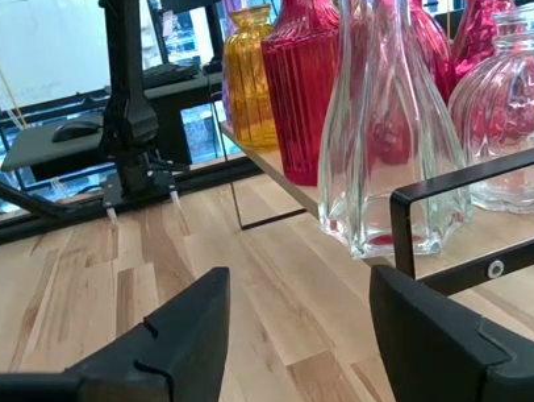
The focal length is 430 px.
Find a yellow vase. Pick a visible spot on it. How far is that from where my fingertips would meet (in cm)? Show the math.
Where the fingertips would meet: pixel (302, 284), depth ≈ 10.9 cm
Yellow vase: pixel (255, 132), depth ≈ 36.5 cm
Forward = object depth - fingertip depth = 36.5 - 10.9 = 25.6 cm
Right of the fingertips ≈ -1.5 cm
Down from the fingertips ≈ -8.6 cm
Total distance = sqrt(forward^2 + right^2 + down^2) = sqrt(25.6^2 + (-1.5)^2 + (-8.6)^2) = 27.0 cm
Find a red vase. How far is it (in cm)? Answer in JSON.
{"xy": [301, 42], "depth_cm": 23.4}
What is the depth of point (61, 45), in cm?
309.3
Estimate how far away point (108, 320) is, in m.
0.437
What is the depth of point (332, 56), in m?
0.235
